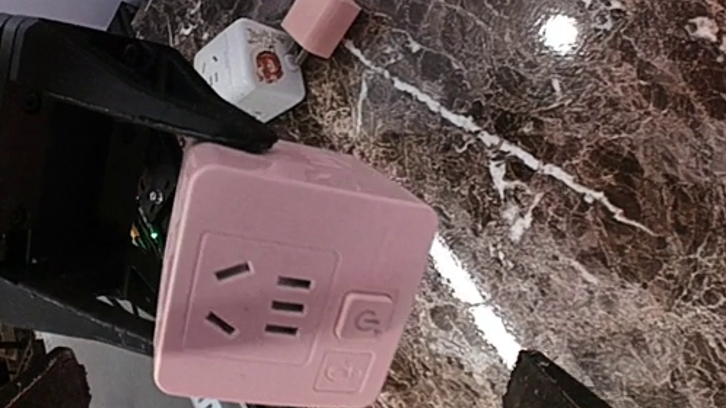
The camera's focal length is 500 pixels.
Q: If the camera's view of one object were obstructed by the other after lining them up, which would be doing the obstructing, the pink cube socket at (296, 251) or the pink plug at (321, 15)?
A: the pink cube socket
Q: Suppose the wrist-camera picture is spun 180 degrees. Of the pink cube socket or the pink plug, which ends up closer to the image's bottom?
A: the pink plug
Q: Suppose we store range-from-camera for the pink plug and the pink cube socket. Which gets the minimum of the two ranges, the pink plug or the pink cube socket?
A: the pink cube socket
